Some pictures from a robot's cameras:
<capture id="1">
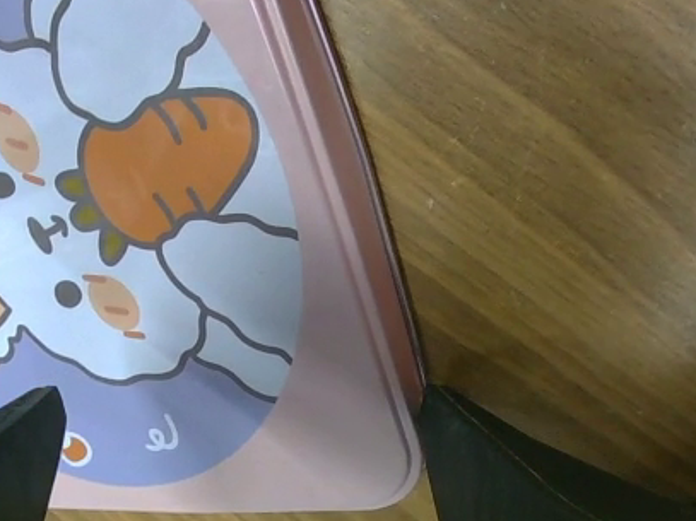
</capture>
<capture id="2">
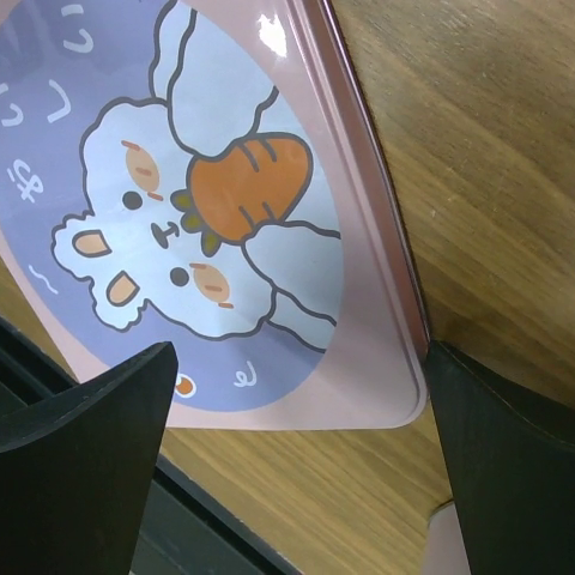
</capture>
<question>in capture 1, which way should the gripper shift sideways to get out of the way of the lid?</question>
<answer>Right.</answer>
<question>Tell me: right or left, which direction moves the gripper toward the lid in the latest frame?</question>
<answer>Left.</answer>
